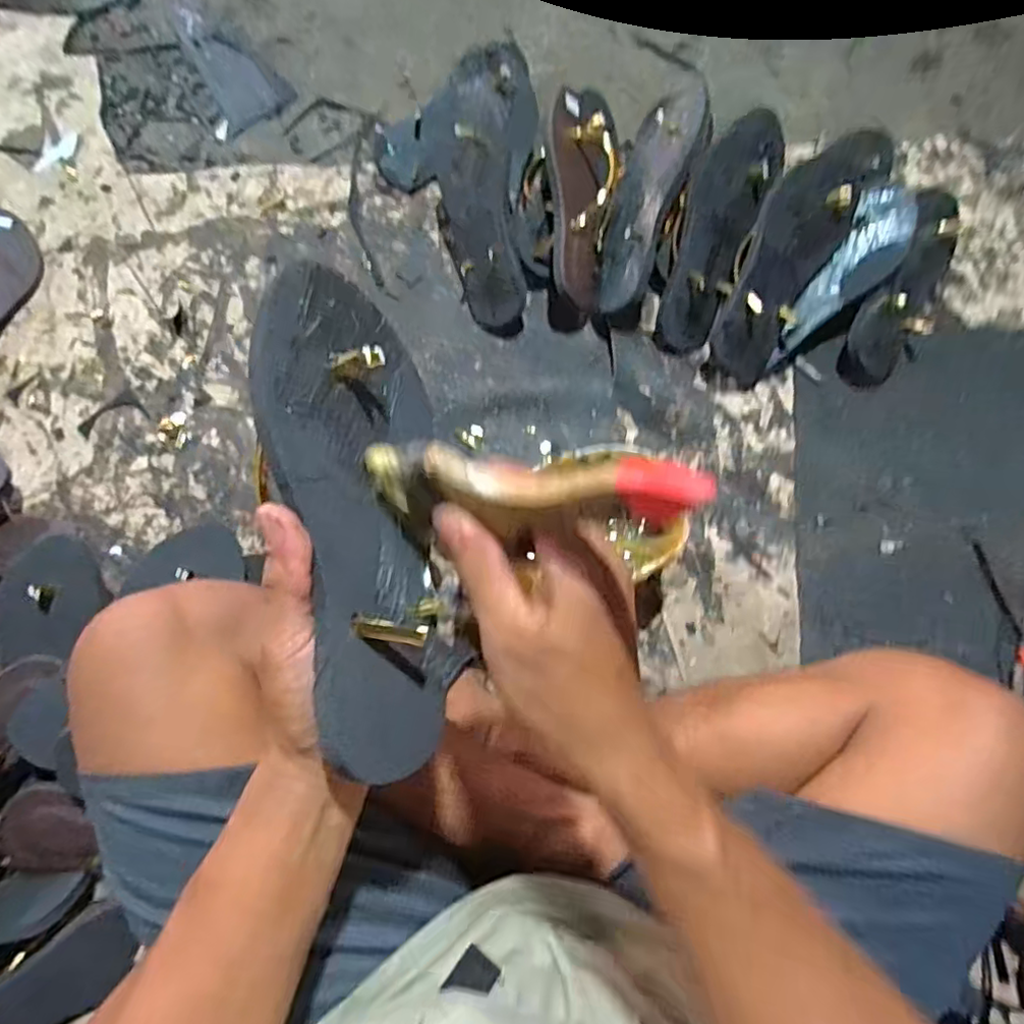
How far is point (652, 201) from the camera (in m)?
0.633
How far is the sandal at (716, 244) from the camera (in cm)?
65.3
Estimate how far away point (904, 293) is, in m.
0.647
